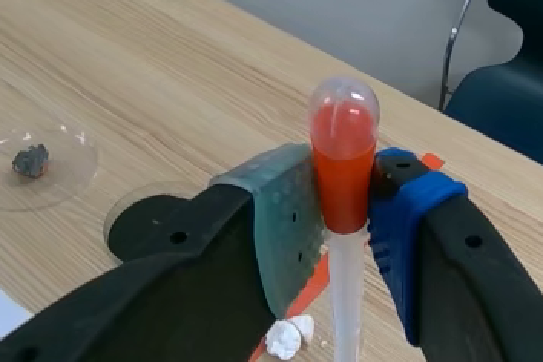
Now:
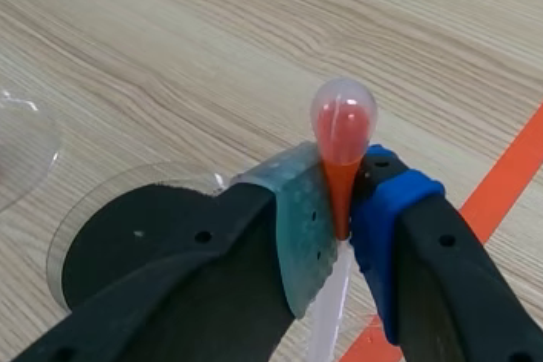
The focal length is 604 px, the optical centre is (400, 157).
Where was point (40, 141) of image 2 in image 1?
[84, 161]
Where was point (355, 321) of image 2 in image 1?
hidden
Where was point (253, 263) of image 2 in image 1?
on the gripper
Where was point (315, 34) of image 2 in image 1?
[270, 111]
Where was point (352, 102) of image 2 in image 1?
moved
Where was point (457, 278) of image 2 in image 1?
on the gripper
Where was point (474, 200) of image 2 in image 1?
hidden
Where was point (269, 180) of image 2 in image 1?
on the gripper
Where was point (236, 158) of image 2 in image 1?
hidden
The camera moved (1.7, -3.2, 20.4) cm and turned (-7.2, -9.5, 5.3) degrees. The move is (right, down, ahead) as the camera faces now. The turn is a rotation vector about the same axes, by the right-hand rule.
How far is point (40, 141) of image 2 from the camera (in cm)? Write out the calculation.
Same point in image 1: (84, 161)
Lens distortion: small
Corrected for the turn = (84, 161) rotated by (7.2, 9.5, -5.3) degrees = (200, 110)
Disparity in x = 200 - 40 = 160 px
Pixels from centre = 200 - 400 = -200 px
Depth = (focal length * move right - pixels from centre * move ahead) / disparity = (604 * 1.7 - (-200) * 20.4) / 160 = (1026.8 - (-4080)) / 160 = 5106.8 / 160 = 31.9 cm
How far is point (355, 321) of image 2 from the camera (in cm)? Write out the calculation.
Same point in image 1: hidden, so can't triangulate
Estimated depth: about 25.4 cm
